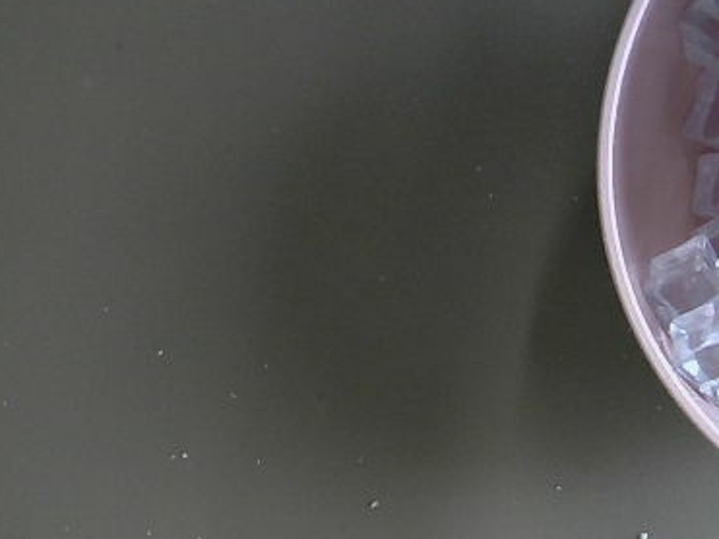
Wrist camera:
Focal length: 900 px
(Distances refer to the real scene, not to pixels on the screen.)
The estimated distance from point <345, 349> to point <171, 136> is ten centimetres.
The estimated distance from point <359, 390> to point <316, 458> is three centimetres.
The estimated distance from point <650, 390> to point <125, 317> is twenty centimetres.
